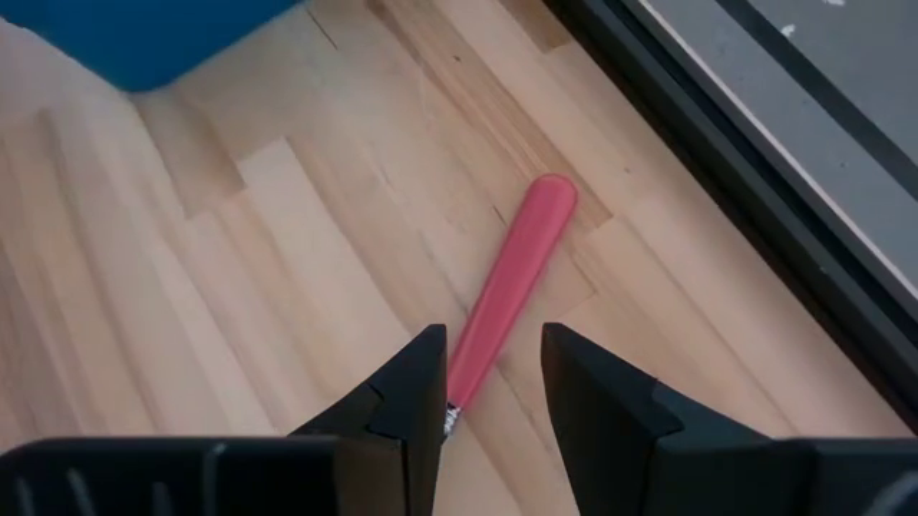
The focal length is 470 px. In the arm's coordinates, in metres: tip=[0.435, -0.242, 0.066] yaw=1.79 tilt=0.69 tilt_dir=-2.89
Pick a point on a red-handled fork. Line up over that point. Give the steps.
Red-handled fork: at (511, 293)
Going straight down, the gripper lands at: (491, 365)
Error right in the picture: about 0.008 m
Error up in the picture: about 0.026 m
Picture right, in the arm's axes = (cos(yaw), sin(yaw)) = (cos(1.79), sin(1.79)) = (-0.217, 0.976)
Picture up, in the arm's axes = (-sin(yaw), cos(yaw)) = (-0.976, -0.217)
Move = error right * picture right + error up * picture up = 0.008 * (-0.217, 0.976) + 0.026 * (-0.976, -0.217) = (-0.027, 0.002) m
Target = tip + move = (0.435, -0.242) + (-0.027, 0.002) = (0.408, -0.240) m
Length of the move = sqrt((-0.027)^2 + 0.002^2) = 0.027 m
Lined up before the move (within 0.02 m)? 0.027 >= 0.02, so no
